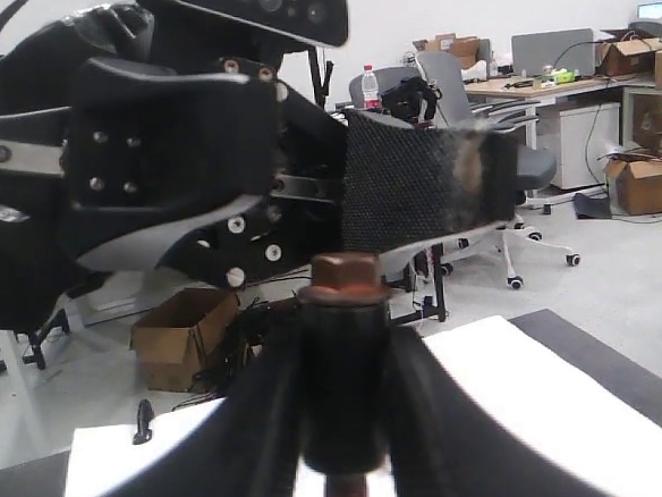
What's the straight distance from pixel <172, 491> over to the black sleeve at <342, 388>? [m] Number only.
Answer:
0.05
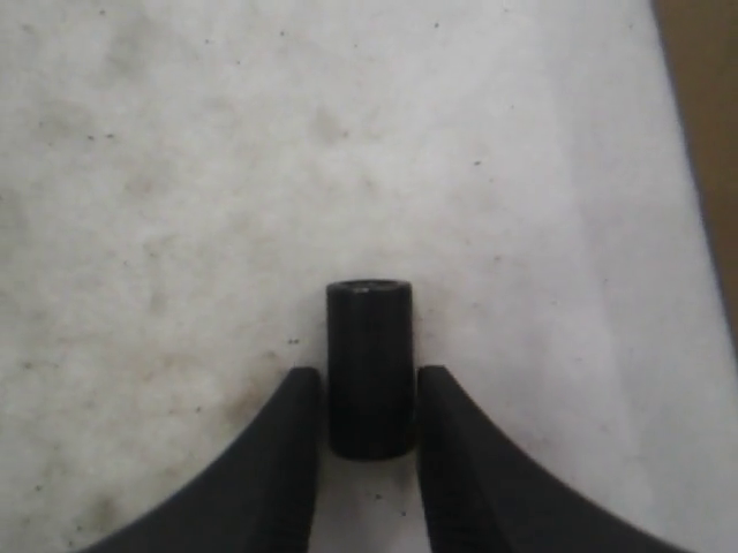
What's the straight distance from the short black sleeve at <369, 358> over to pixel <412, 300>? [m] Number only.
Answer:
0.02
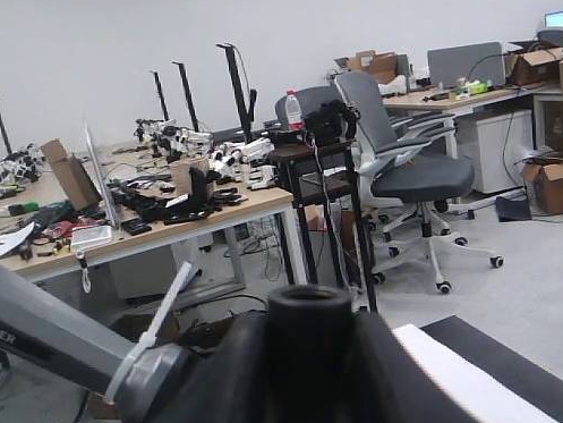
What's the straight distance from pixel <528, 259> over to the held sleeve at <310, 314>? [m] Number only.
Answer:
2.95
